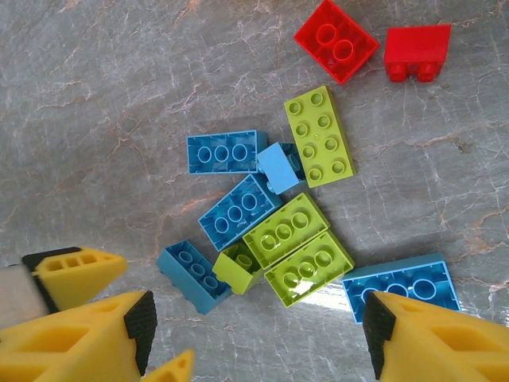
> Which is closer to the tips of the gripper's fingers, the lime brick at (316,129) or the small blue lego at (180,262)?
The lime brick
> To be placed on the red two-by-two studded plastic brick at (329,36), does the lime brick at (316,129) have to go down or up in the frame?
Up
> Compared with the small blue lego at (180,262), is the red two-by-two studded plastic brick at (329,36) on the right or the left in the picture?
Right
